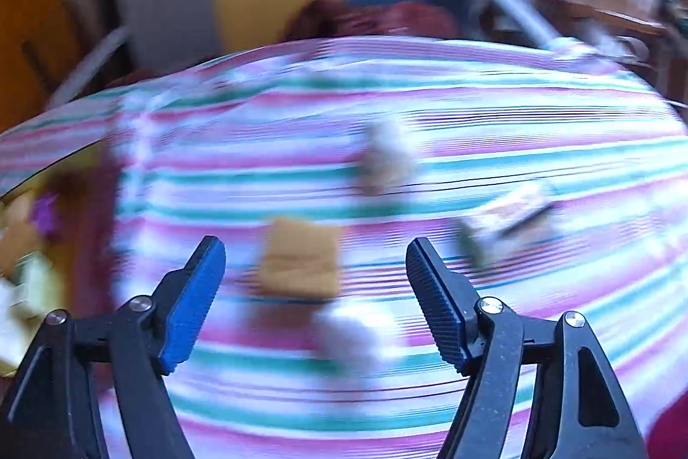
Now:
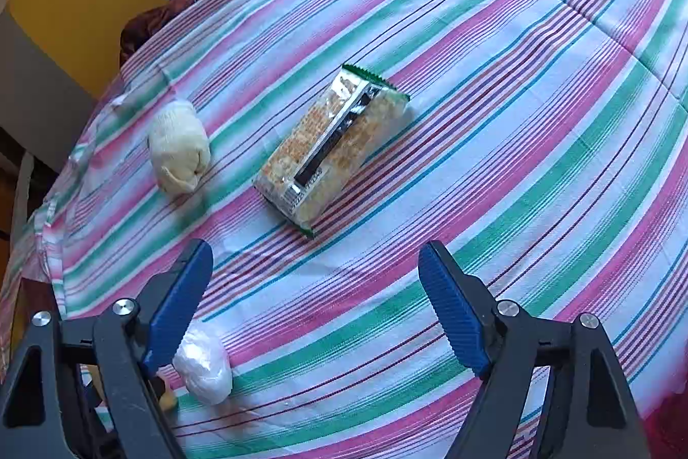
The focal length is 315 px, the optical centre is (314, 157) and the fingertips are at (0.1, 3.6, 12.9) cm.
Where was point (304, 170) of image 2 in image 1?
[503, 230]
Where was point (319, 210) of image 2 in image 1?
[498, 260]
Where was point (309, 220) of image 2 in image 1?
[486, 264]
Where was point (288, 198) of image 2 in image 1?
[481, 242]
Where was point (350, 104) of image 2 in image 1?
[542, 206]
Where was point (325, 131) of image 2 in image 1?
[523, 213]
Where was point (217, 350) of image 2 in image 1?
[394, 327]
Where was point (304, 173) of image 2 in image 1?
[504, 232]
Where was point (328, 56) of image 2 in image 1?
[521, 161]
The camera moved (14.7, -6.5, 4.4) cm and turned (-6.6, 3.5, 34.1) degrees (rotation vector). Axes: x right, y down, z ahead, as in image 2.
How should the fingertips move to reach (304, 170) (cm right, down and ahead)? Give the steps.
Match in image 1: (503, 230)
Lens distortion: too large to triangulate
Depth by eye: about 18.5 cm
Right of the camera = (x - centre x) * depth / focal length = (304 - 314) * 18.5 / 315 = -0.6 cm
Down from the camera = (y - centre y) * depth / focal length = (170 - 157) * 18.5 / 315 = 0.8 cm
From the fingertips = (right, down, depth) - fingertips = (-0.6, 0.8, 18.5) - (0.1, 3.6, 12.9) = (-0.7, -2.8, 5.6) cm
Between the fingers? no
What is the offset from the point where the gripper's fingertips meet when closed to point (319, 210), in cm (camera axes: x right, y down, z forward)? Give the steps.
Match in image 1: (498, 260)
Lens distortion: too large to triangulate
Depth by eye: about 18.0 cm
Right of the camera = (x - centre x) * depth / focal length = (319 - 314) * 18.0 / 315 = 0.3 cm
Down from the camera = (y - centre y) * depth / focal length = (210 - 157) * 18.0 / 315 = 3.0 cm
From the fingertips = (right, down, depth) - fingertips = (0.3, 3.0, 18.0) - (0.1, 3.6, 12.9) = (0.2, -0.6, 5.1) cm
Between the fingers? no
